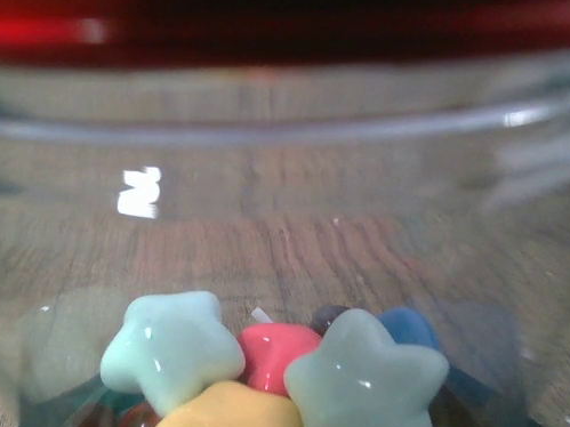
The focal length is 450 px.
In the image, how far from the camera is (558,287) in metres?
0.163

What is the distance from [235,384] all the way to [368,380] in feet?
0.062

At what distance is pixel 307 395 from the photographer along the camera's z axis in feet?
0.199

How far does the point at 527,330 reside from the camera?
14.5 centimetres

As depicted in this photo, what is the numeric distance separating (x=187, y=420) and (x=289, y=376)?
0.015m

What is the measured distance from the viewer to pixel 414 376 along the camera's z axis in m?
0.063

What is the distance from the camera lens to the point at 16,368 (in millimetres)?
134

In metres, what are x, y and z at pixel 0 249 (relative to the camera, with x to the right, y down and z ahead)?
(-0.112, 0.014, 0.170)

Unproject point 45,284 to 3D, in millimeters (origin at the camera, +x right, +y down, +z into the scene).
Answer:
(-87, 26, 158)

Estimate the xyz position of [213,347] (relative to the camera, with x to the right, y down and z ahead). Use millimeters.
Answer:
(-11, 20, 67)

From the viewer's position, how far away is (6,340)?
142mm

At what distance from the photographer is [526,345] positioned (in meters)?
0.141

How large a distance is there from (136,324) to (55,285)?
10.5cm

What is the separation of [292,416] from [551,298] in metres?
0.135

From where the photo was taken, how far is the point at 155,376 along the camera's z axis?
0.209ft

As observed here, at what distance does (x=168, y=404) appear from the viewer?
0.061 m
